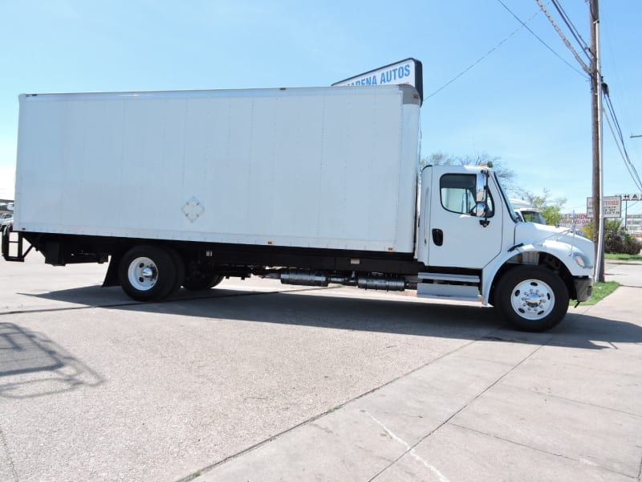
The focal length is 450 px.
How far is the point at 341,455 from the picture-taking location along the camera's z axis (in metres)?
2.88

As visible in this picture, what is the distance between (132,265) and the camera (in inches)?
333

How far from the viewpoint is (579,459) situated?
9.69ft

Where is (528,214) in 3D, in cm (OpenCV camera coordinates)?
(492, -62, 1055)

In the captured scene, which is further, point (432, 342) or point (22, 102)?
point (22, 102)

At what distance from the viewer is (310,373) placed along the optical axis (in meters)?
4.60

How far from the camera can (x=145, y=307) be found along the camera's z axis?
8016mm

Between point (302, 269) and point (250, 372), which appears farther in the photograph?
point (302, 269)

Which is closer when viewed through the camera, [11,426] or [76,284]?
[11,426]

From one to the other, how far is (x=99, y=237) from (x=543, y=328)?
26.9 feet

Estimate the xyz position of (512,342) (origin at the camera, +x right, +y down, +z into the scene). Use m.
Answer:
(2.73, 1.45, 6.36)

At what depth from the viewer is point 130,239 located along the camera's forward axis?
8586mm

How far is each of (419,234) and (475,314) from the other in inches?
99.3

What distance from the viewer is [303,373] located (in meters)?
4.59

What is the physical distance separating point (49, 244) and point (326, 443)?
26.7 ft

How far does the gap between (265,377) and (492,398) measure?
215 cm

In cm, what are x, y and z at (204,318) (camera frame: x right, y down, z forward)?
(-190, 126, 726)

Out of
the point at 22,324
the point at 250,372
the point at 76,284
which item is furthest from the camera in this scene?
the point at 76,284

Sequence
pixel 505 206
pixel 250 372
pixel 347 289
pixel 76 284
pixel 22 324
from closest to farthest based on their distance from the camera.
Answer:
pixel 250 372 < pixel 22 324 < pixel 505 206 < pixel 76 284 < pixel 347 289

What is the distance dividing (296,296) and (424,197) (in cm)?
430

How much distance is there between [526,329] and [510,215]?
1.84 metres

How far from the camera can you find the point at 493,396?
4.08 meters

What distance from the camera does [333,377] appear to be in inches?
178
